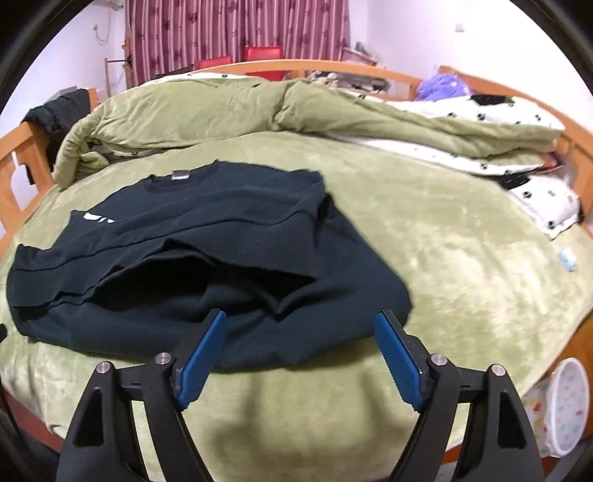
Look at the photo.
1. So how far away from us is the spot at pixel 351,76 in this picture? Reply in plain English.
In camera coordinates, the spot at pixel 351,76 has a depth of 153.8 cm.
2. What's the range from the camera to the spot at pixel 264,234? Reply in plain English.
Along the camera's viewing axis, the spot at pixel 264,234 is 17.5 cm out.
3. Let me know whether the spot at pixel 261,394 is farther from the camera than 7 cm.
Yep
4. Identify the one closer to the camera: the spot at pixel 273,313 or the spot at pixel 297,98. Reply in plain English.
In the depth comparison of the spot at pixel 273,313 and the spot at pixel 297,98, the closer one is the spot at pixel 273,313.
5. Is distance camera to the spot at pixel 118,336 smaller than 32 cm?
Yep
